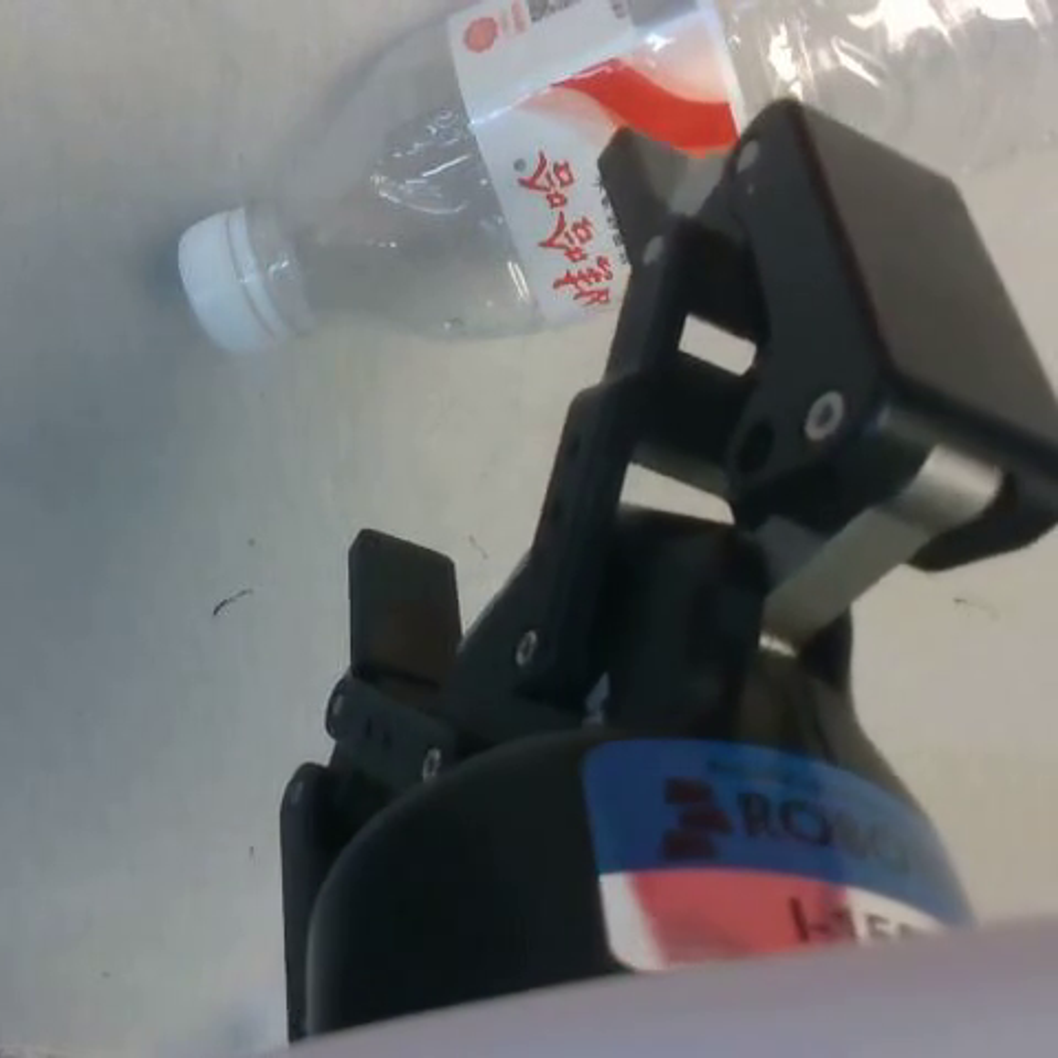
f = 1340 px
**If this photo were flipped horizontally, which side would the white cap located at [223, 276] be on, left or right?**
right

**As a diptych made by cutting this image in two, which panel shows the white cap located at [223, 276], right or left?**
left

